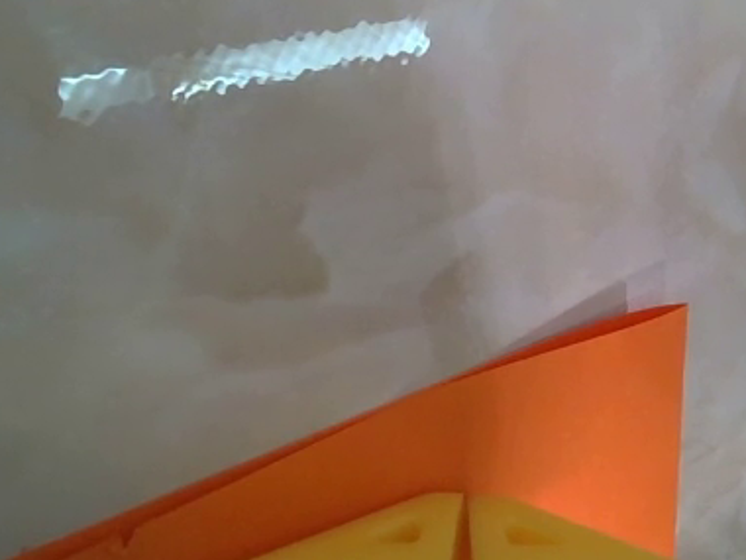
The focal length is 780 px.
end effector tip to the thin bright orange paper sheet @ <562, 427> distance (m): 0.018
